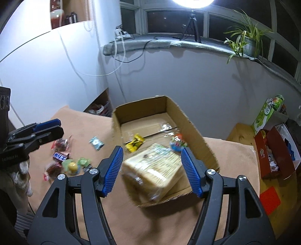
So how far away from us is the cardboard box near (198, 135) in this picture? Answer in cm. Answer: 23.7 cm
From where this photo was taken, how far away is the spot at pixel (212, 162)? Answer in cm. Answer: 19.5 cm
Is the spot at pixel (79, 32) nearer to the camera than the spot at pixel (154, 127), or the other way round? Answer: the spot at pixel (154, 127)
